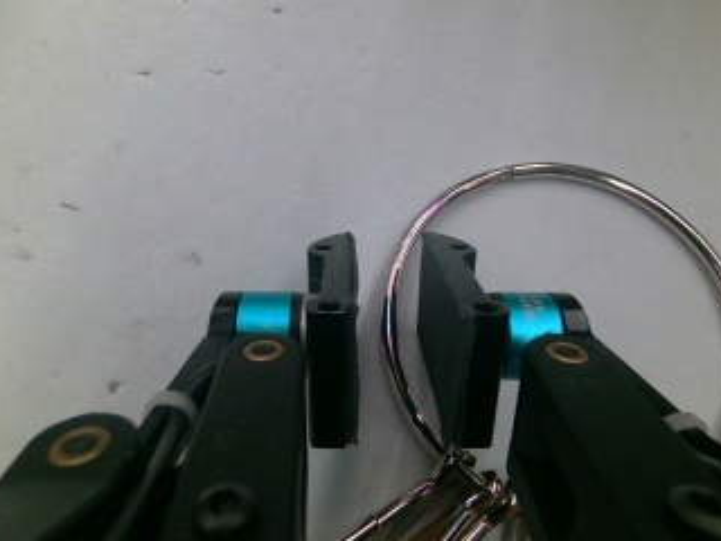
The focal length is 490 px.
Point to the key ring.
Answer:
(589, 226)

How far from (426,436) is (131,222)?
0.271 ft

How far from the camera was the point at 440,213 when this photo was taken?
4.82 inches

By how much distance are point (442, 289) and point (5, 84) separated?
12.4 cm

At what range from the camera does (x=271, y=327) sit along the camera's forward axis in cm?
7.7

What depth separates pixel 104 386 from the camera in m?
0.100

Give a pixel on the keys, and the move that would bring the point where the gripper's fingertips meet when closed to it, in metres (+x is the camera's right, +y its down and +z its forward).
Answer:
(442, 497), offset (0.009, 0.035, -0.023)

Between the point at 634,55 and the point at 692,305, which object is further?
the point at 634,55

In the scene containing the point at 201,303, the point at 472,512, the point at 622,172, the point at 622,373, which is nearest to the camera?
the point at 622,373

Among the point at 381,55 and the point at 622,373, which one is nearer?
the point at 622,373

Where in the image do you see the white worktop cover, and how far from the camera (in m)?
(93, 145), 0.119 m

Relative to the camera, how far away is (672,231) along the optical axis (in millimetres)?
127

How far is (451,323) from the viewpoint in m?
0.078

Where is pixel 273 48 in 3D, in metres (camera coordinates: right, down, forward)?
(-0.024, -0.062, 0.134)

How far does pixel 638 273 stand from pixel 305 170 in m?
0.086

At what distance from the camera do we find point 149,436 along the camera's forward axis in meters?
0.059

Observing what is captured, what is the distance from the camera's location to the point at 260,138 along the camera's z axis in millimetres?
124

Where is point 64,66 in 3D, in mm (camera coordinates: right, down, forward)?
(-78, -54, 126)

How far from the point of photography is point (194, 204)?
11.6cm
